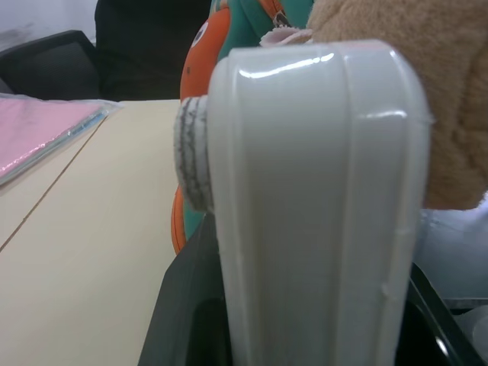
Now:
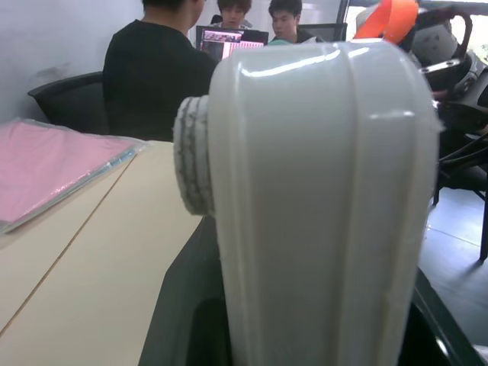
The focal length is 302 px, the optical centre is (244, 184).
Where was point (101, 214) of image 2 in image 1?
[60, 190]
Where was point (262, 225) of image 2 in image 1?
moved
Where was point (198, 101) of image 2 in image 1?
on the gripper
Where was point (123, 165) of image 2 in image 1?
[88, 131]
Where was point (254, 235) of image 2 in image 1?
moved
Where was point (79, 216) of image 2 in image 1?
[35, 196]
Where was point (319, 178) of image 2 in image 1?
moved
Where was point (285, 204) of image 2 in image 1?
moved
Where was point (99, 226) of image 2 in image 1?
[57, 205]
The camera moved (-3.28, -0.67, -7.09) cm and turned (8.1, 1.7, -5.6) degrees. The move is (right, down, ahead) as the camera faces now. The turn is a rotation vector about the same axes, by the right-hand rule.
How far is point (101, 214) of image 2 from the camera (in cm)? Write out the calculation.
Match in image 1: (60, 190)
Lens distortion: small
With the camera's turn undone = (60, 190) rotated by (-8.1, -1.7, 5.6) degrees = (44, 214)
Disparity in x = 44 − 101 = -57 px
Pixels from centre = 44 − 244 = -200 px
Depth = (focal length × move right − pixels from centre × move ahead) / disparity = (302 × (-3.28) − (-200) × (-7.09)) / (-57) = (-990.56 − 1418) / (-57) = -2408.56 / (-57) = 42.3 cm
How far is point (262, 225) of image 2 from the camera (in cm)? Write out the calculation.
Match in image 1: it moved, so can't triangulate
Estimated depth ≈ 6.0 cm
